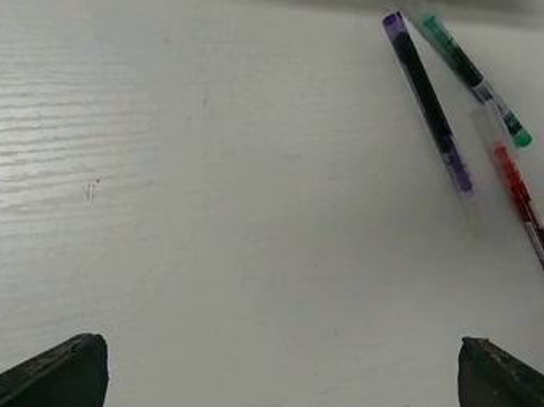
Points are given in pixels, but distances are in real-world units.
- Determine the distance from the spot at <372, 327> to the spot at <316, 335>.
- around 3.8 cm
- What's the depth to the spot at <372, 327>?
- around 32.9 cm
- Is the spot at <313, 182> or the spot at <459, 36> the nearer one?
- the spot at <313, 182>
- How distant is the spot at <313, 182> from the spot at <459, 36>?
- around 16.0 cm
